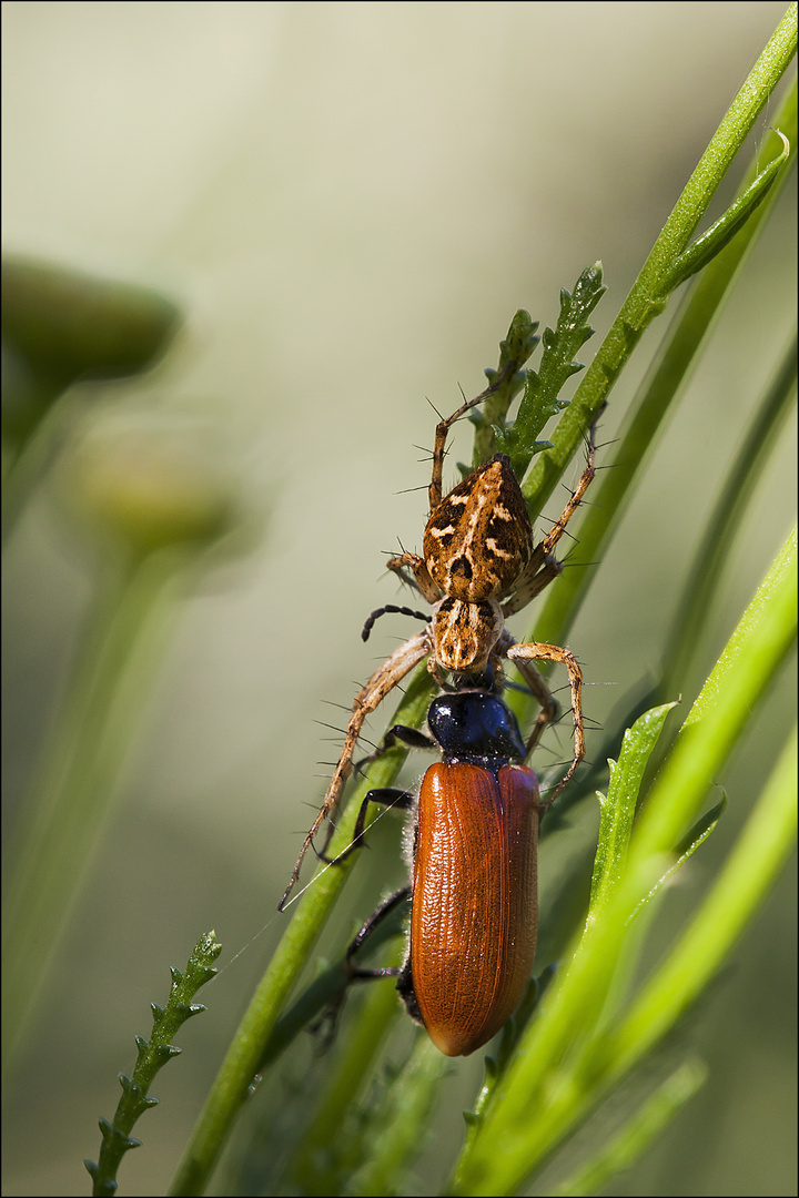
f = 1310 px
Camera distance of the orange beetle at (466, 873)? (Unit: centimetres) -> 4.8 cm.
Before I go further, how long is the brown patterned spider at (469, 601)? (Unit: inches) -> 0.8 in.
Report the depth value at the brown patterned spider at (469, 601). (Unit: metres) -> 0.051 m.
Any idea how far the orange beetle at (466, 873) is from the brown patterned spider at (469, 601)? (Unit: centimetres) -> 1.1 cm.
